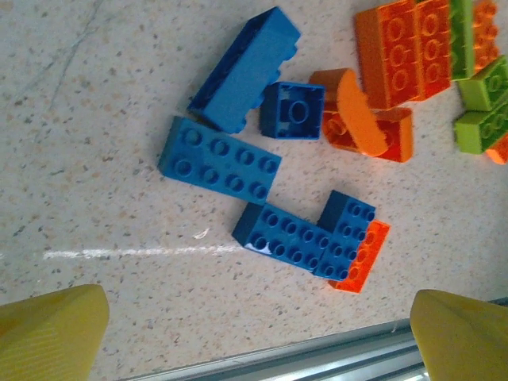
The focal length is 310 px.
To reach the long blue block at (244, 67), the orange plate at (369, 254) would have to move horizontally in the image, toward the left.
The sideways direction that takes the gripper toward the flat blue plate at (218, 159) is left.
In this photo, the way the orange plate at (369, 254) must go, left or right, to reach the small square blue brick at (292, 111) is left.
